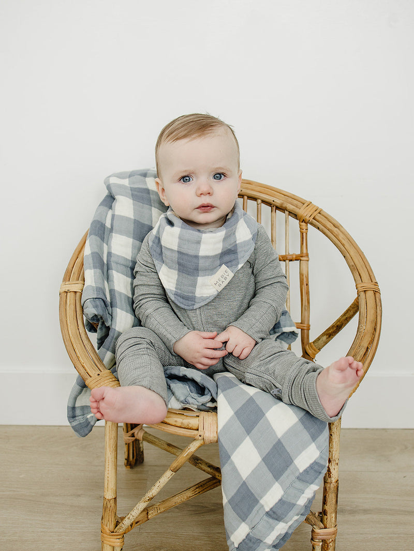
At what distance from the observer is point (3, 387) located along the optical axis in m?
1.40

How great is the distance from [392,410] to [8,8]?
1638 mm

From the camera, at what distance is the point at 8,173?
129 centimetres

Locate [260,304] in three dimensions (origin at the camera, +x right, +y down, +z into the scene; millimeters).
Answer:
(116, 64, 972)

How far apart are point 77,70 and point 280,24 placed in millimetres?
577

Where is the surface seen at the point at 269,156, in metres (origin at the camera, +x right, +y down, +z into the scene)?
(0.18, -0.34, 1.29)

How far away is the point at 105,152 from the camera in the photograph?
1279mm

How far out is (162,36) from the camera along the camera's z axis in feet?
4.03

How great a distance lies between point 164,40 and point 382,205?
0.78 metres

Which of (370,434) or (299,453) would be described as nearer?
(299,453)

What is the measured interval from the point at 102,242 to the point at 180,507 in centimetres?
67

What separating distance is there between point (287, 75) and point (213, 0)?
284mm

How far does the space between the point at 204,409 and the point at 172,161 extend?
51cm

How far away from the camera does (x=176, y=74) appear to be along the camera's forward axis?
1.24m

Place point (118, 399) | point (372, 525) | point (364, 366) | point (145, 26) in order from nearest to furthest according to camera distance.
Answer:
point (118, 399) < point (364, 366) < point (372, 525) < point (145, 26)

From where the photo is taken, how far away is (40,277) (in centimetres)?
136

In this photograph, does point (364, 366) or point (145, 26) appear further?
point (145, 26)

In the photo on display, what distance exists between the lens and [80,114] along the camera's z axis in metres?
1.26

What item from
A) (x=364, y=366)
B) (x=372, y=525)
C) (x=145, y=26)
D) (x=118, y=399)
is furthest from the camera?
(x=145, y=26)

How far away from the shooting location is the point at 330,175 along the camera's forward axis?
1.30 metres

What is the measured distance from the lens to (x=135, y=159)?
129cm

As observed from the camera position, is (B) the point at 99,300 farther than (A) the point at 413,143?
No

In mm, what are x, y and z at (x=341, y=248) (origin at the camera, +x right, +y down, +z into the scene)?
(322, -64, 1065)
